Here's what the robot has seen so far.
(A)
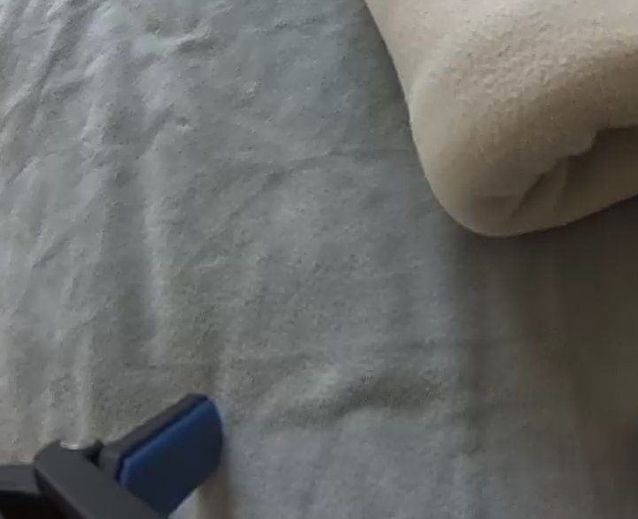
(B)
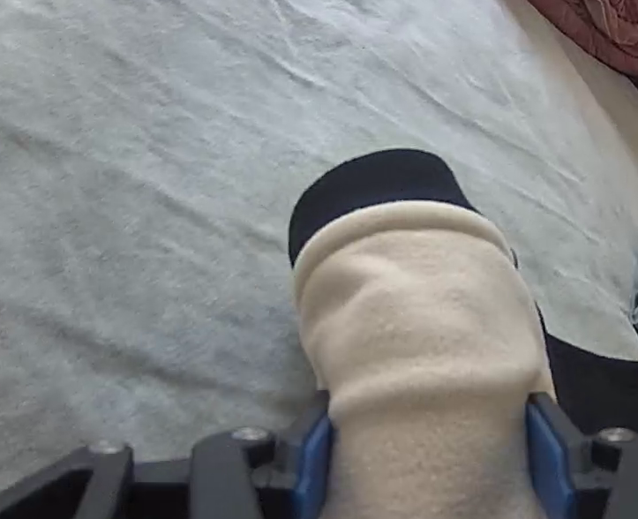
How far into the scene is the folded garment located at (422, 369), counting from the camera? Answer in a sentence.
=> From the viewpoint of this photo, the folded garment located at (422, 369) is 0.132 metres away.
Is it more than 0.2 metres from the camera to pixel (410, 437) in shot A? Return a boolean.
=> false
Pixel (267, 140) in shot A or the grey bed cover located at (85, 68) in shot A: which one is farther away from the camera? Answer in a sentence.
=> Between pixel (267, 140) in shot A and the grey bed cover located at (85, 68) in shot A, the greater distance from the camera belongs to the grey bed cover located at (85, 68) in shot A.
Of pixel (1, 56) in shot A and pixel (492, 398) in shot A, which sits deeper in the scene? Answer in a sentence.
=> Looking at pixel (1, 56) in shot A and pixel (492, 398) in shot A, the one further back is pixel (1, 56) in shot A.
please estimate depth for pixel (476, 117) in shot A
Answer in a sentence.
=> The depth at pixel (476, 117) in shot A is 0.118 metres.
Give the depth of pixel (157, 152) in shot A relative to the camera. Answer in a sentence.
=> The picture puts pixel (157, 152) in shot A at a depth of 0.178 metres.
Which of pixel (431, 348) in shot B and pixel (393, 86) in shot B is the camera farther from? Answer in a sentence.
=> Of pixel (431, 348) in shot B and pixel (393, 86) in shot B, the camera is farther from pixel (393, 86) in shot B.
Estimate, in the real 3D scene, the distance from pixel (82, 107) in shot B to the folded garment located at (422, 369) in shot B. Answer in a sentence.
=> Pixel (82, 107) in shot B and the folded garment located at (422, 369) in shot B sit about 0.148 metres from each other.
